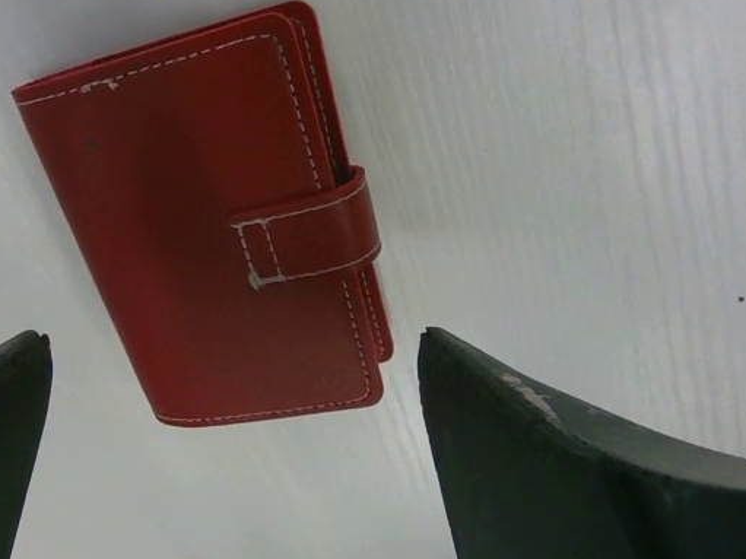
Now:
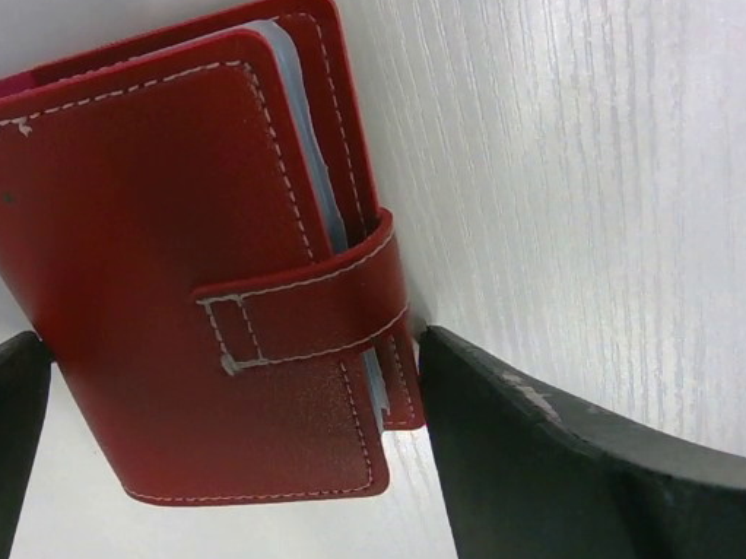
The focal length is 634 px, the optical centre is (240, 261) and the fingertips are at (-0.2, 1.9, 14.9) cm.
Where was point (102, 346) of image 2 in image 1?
[151, 267]
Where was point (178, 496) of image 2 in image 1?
[205, 417]
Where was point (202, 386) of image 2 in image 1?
[231, 300]
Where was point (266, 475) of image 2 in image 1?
[280, 390]
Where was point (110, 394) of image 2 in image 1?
[150, 315]
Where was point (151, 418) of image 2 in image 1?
[185, 335]
